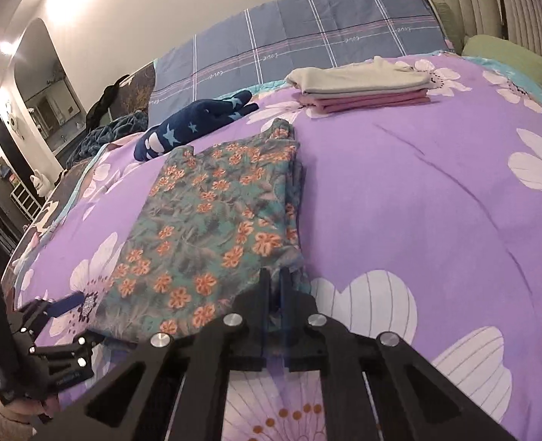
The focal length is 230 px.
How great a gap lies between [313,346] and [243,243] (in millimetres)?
107

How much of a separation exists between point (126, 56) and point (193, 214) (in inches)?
63.45

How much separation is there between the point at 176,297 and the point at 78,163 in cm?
116.6

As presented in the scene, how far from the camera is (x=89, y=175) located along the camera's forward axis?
689mm

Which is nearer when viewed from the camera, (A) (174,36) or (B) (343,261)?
(B) (343,261)

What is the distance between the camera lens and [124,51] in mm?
1011

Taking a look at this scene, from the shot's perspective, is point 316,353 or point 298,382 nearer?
point 316,353

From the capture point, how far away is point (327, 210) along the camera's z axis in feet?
0.594

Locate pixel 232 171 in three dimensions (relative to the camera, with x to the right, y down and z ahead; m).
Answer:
(-0.042, -0.054, 0.251)

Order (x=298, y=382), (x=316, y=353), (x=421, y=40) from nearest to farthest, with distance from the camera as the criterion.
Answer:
(x=316, y=353), (x=298, y=382), (x=421, y=40)

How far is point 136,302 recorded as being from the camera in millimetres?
164

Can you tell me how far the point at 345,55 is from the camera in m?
0.733

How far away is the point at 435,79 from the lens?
1.244 ft

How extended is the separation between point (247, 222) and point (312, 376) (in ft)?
0.388

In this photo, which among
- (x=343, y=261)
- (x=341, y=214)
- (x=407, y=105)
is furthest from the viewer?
(x=407, y=105)

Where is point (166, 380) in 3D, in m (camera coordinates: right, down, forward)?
(-0.032, 0.049, 0.054)

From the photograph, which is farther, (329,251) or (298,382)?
(329,251)

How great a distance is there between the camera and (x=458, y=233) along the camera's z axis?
11.8 centimetres

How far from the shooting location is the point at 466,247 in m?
0.110

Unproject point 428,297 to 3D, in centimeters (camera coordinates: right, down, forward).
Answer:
(9.3, 4.6, 11.0)

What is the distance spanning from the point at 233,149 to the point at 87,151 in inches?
45.41

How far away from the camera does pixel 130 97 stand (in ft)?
3.531

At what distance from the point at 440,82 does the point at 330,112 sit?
357 mm
